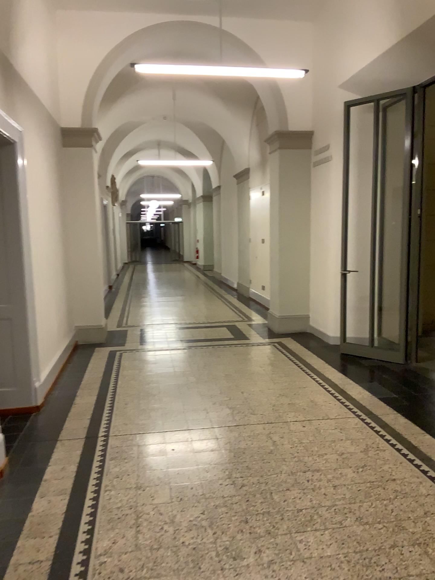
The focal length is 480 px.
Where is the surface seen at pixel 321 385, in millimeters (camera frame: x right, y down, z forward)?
(1057, 1021, 4816)

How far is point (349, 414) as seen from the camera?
4.04m

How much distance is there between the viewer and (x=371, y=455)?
3.31 metres

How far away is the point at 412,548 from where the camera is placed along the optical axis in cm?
237

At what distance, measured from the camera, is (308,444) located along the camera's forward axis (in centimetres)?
351

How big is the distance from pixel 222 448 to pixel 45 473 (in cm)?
121

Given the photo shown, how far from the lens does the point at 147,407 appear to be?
4289 millimetres

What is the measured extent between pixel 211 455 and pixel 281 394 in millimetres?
1400

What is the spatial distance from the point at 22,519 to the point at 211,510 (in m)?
1.04

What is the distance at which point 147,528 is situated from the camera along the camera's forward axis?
2.56 metres

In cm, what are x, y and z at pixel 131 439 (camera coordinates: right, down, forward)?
(-65, 118, 364)

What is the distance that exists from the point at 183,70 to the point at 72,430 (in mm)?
3141

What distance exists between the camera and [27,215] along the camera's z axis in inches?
167

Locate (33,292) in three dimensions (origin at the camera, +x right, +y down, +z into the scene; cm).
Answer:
(-186, 9, 488)

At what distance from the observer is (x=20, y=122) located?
4020 millimetres

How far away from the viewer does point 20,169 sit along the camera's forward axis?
4.05 metres

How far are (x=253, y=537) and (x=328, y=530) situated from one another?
1.31ft
